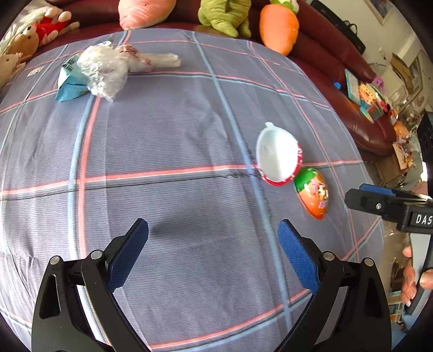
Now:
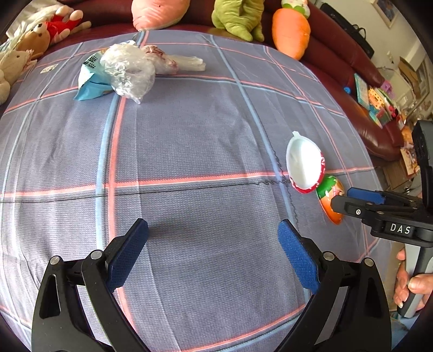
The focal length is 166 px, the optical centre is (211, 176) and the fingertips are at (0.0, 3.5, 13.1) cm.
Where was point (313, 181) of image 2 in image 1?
[287, 174]
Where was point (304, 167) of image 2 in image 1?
[279, 159]
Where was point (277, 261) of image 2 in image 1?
[247, 258]
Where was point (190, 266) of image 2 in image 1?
[152, 259]
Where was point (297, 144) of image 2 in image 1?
[271, 135]
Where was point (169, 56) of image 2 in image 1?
[143, 55]
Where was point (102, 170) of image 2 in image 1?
[74, 166]
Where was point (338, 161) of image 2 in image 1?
[321, 154]
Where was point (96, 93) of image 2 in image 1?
[74, 94]
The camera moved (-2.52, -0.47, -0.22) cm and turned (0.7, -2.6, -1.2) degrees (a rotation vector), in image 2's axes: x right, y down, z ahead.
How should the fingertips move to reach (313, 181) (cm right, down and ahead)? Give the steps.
Match in image 1: (287, 174)
Lens distortion: too large to triangulate
Depth by eye ~ 15.5 cm
Right of the camera ~ 11.0 cm
Down from the camera ~ 0.6 cm
Offset = (right, down, depth) - fingertips = (11.0, 0.6, 15.5) - (0.0, 3.5, 13.1) = (11.0, -2.9, 2.4) cm
Between the fingers? no
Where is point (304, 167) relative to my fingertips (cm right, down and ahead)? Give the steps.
Match in image 1: (279, 159)
Lens distortion: too large to triangulate
Depth by eye ~ 16.5 cm
Right of the camera ~ 10.4 cm
Down from the camera ~ -0.9 cm
Offset = (right, down, depth) - fingertips = (10.4, -0.9, 16.5) - (0.0, 3.5, 13.1) = (10.4, -4.4, 3.4) cm
Between the fingers? no
